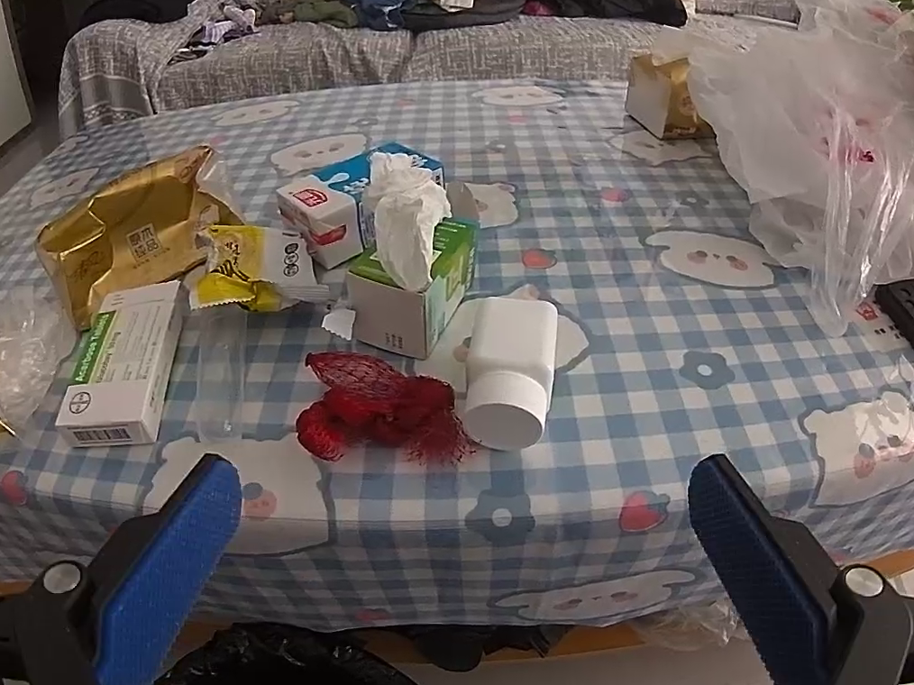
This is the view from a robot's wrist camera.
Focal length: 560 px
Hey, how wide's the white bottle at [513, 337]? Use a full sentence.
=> Edge to edge, the white bottle at [513, 337] spans 0.039 m.
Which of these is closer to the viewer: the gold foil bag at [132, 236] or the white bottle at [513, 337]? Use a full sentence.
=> For the gold foil bag at [132, 236] versus the white bottle at [513, 337], closer to the camera is the white bottle.
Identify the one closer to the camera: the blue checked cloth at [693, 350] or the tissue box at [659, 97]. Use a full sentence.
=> When the blue checked cloth at [693, 350] and the tissue box at [659, 97] are compared by distance to the camera, the closer is the blue checked cloth.
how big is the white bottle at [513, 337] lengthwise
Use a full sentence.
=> The length of the white bottle at [513, 337] is about 0.075 m.
